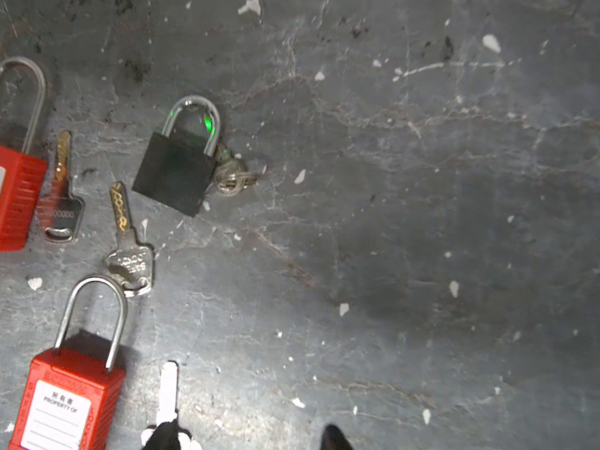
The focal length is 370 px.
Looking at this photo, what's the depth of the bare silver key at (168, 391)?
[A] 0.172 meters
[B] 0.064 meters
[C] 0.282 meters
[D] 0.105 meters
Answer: [A]
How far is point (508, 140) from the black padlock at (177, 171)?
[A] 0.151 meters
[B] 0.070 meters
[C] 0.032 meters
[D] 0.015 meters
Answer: [A]
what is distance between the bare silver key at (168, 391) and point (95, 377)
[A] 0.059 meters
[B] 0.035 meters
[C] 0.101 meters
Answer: [B]
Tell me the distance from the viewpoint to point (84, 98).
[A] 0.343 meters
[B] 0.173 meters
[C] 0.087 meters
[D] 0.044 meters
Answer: [B]
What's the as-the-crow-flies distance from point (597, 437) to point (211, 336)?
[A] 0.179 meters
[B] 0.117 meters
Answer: [A]
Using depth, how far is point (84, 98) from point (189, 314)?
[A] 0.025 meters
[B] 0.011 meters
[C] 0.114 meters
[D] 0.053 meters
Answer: [C]
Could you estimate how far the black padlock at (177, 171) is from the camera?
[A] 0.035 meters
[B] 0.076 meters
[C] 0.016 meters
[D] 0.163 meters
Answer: [D]
